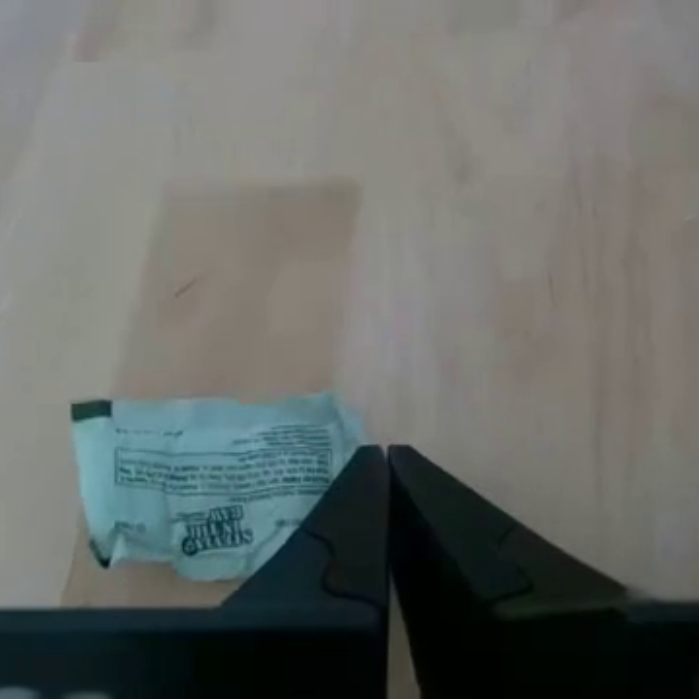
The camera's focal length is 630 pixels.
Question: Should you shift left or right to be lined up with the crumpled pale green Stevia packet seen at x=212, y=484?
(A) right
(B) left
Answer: B

